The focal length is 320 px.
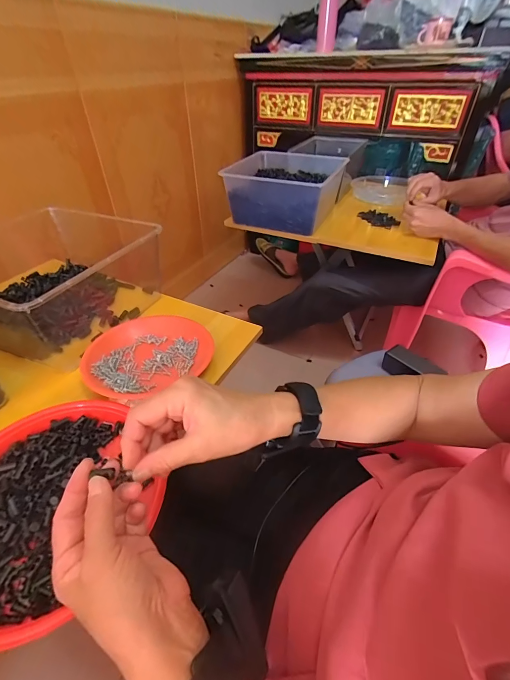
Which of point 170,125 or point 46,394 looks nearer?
point 46,394

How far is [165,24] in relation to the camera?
39.36 inches

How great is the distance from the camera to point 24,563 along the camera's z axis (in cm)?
31.0

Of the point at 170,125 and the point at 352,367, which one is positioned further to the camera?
the point at 170,125

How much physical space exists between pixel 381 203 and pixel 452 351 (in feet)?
2.04

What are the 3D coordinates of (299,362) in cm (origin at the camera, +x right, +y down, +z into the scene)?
(17.1, 8.7, 124.5)

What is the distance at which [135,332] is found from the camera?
0.56 metres

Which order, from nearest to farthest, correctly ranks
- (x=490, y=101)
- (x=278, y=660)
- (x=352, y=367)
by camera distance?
(x=278, y=660) → (x=352, y=367) → (x=490, y=101)

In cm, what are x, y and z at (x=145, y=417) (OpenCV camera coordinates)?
(-8.7, 6.2, 25.7)

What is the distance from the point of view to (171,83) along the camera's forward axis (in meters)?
1.13

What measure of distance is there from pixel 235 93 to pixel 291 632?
5.731ft

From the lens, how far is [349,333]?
122.9 cm

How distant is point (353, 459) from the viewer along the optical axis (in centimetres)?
41.5

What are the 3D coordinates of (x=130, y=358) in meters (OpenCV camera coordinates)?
(-0.202, 0.029, 0.525)

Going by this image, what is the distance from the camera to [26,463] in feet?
1.21

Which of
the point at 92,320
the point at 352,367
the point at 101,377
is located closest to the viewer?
the point at 101,377

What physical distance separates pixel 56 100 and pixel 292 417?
1.00 m

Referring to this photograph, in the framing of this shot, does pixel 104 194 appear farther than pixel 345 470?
Yes

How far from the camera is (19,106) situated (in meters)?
0.76

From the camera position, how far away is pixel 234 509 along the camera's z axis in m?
0.44

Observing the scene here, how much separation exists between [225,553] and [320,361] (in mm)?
907

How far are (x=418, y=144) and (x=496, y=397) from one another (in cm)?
160.4

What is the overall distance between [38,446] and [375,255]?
0.82m
